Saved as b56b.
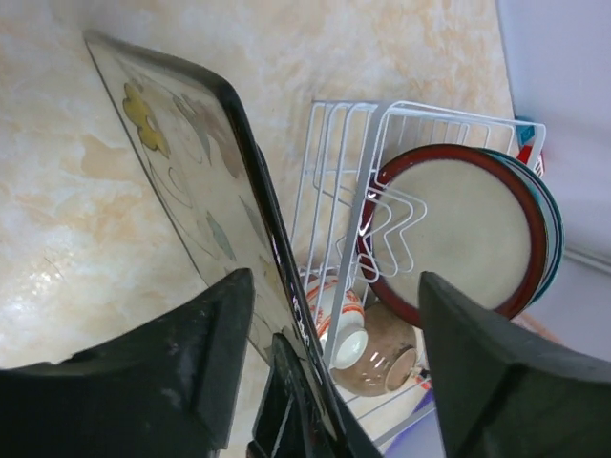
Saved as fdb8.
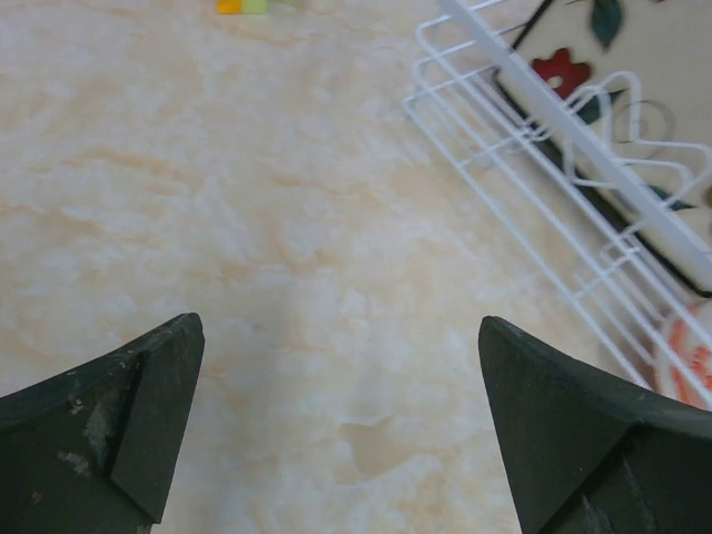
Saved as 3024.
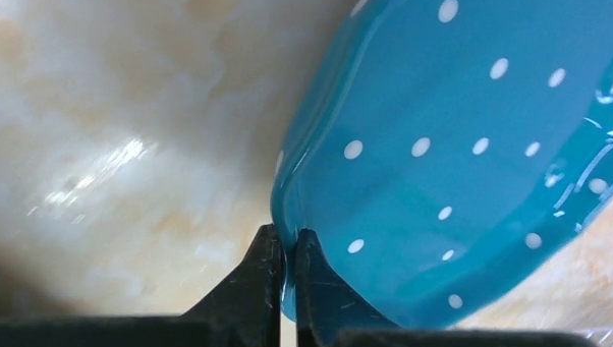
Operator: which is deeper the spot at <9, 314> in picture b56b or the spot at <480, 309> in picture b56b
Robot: the spot at <9, 314> in picture b56b
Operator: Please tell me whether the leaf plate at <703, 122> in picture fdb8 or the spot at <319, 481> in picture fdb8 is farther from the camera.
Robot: the leaf plate at <703, 122> in picture fdb8
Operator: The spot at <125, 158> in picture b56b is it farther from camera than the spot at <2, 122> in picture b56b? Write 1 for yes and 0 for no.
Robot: 1
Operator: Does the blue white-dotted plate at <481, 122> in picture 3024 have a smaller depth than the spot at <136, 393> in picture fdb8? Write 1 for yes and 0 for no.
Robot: 0
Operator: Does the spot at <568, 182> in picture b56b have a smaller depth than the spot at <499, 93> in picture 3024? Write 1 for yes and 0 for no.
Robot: 0
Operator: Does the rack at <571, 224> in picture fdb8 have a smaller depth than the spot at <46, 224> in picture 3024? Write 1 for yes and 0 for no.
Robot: 0
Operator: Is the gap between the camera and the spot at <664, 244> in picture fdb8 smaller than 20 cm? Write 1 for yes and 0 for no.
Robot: 0
